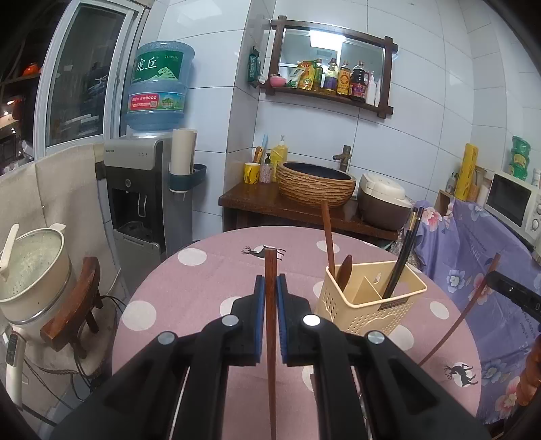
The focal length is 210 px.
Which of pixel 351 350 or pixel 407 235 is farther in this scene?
pixel 407 235

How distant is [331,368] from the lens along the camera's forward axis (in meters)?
0.053

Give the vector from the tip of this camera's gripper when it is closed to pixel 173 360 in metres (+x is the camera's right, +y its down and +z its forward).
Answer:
(-0.035, 0.013, -0.073)

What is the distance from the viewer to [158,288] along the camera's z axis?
1.167 feet

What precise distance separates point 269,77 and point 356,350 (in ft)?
4.149

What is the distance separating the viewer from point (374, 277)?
10.64 inches

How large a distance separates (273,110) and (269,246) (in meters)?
0.896

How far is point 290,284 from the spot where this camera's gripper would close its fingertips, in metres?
0.317

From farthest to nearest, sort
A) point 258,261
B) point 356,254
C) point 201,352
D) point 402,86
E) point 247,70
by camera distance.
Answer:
1. point 402,86
2. point 247,70
3. point 356,254
4. point 258,261
5. point 201,352

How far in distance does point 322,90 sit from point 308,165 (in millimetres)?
436

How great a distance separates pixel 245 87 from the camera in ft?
2.641

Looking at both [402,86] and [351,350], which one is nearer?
[351,350]

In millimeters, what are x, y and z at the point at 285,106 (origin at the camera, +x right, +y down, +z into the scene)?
(84, -703, 1055)

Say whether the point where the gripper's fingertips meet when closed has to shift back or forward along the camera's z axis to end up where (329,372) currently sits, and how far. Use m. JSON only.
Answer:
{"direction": "back", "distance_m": 0.079}

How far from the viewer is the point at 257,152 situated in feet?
3.732

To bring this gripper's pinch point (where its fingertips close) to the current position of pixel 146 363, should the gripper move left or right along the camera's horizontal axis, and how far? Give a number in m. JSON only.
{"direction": "left", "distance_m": 0.043}

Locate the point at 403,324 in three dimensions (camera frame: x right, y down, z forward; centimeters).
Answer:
(28.1, 20.4, 33.9)

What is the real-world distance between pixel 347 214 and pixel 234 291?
0.654m

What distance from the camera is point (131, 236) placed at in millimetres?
763

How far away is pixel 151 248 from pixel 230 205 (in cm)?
38.4

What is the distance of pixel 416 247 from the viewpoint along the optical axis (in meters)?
0.741

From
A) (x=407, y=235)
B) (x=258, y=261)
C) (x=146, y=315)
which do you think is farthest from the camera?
(x=258, y=261)

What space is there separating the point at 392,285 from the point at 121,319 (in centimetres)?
45.0

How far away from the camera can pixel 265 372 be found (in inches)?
9.68

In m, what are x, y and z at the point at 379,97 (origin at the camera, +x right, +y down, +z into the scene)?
(0.617, -0.736, 0.886)

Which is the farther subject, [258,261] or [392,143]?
[392,143]

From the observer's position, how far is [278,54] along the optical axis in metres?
0.896
